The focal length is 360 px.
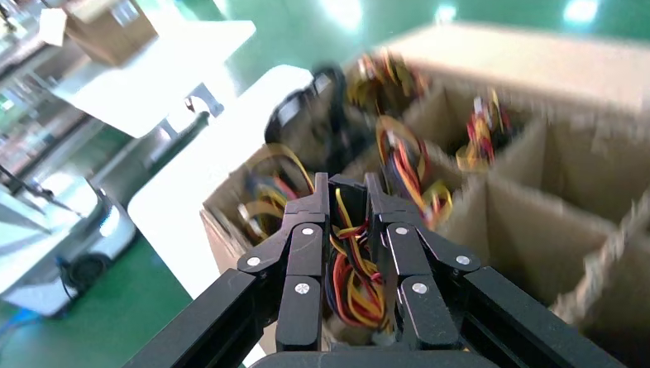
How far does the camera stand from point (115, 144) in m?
2.438

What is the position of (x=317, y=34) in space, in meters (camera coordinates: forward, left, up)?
(2.490, 0.049, 1.038)

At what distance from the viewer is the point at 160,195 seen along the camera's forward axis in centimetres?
89.3

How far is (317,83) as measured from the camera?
399 millimetres

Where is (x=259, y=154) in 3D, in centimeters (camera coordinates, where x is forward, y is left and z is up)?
(37.0, 6.7, 3.1)

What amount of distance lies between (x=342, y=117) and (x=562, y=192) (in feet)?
0.716

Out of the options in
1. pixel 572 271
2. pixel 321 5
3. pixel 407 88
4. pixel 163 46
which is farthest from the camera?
pixel 321 5

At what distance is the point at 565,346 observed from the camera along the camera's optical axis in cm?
7.4

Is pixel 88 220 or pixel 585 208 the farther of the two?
pixel 88 220

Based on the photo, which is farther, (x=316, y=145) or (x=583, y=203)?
(x=316, y=145)

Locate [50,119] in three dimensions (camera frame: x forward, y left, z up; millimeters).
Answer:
(2022, 1561, 367)

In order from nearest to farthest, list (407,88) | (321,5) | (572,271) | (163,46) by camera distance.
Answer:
(572,271), (407,88), (163,46), (321,5)

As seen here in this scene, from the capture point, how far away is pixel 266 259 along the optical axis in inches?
4.10

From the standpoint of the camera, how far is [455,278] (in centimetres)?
10.0

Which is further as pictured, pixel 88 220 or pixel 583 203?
pixel 88 220

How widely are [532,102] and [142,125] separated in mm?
1153

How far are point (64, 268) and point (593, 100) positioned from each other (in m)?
1.963

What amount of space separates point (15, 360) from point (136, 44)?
1.573 meters

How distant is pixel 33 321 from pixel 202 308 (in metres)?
2.314

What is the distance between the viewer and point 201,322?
81 mm

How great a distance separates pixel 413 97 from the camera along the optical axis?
1.227 ft

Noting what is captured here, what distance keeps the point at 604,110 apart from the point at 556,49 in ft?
0.333

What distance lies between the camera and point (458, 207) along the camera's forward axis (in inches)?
10.72
